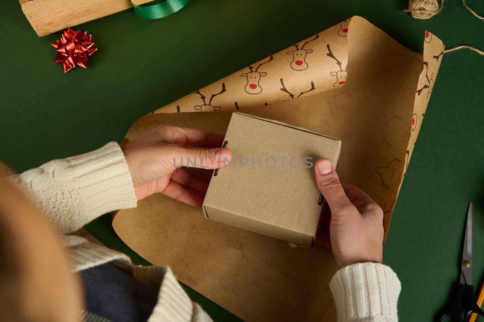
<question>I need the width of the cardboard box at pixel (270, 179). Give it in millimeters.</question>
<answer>116 mm</answer>
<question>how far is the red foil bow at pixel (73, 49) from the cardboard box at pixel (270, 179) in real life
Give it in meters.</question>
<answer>They're about 0.310 m apart.</answer>
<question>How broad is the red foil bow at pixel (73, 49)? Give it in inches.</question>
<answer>My estimate is 2.0 in.</answer>
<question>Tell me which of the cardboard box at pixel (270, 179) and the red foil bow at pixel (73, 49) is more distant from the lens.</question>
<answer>The red foil bow is further away.</answer>
